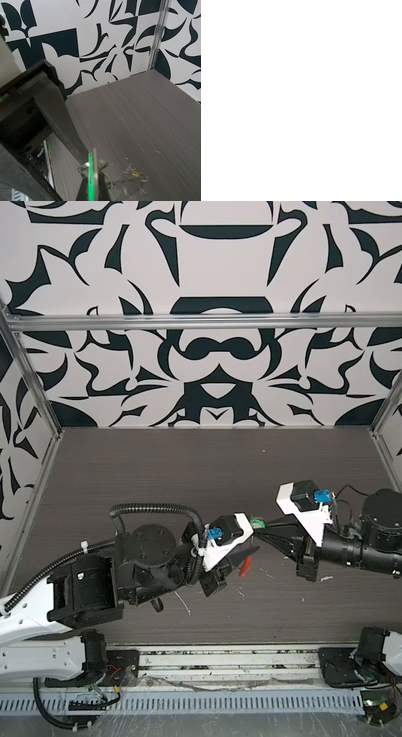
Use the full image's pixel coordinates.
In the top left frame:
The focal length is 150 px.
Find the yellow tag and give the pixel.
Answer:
[135,174]

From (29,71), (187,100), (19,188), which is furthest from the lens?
(187,100)

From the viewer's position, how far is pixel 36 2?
54.4 cm

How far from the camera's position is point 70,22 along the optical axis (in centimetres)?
63.8

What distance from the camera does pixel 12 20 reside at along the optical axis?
0.542 metres

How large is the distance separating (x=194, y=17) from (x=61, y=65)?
2.116 feet

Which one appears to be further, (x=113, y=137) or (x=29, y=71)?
(x=113, y=137)

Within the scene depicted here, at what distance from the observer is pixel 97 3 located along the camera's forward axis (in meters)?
0.642

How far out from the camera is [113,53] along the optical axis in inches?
32.60

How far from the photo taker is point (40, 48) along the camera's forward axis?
64.3 centimetres

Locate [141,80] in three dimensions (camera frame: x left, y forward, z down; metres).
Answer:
(-0.235, 0.868, -0.111)

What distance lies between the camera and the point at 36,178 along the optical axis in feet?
0.325

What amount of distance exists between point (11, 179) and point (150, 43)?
3.133ft

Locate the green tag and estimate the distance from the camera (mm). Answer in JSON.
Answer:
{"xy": [91, 184], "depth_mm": 72}

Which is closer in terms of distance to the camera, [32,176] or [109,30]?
[32,176]

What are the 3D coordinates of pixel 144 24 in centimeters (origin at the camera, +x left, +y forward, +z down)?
(-23.4, 80.5, -38.4)

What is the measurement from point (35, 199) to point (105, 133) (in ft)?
1.714

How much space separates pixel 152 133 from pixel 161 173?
0.497 feet

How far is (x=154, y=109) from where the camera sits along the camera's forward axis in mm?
698
